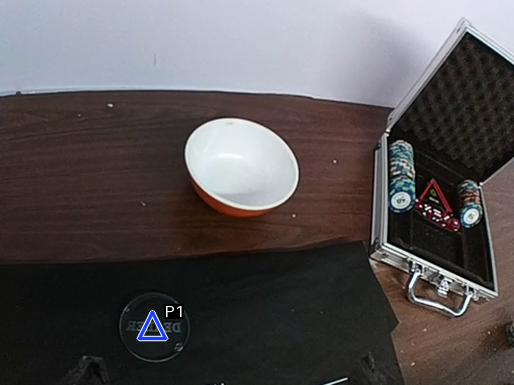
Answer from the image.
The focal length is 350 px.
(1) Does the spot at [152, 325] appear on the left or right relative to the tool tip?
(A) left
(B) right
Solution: (A) left
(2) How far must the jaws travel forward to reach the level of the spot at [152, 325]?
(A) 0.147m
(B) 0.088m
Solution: (A) 0.147m
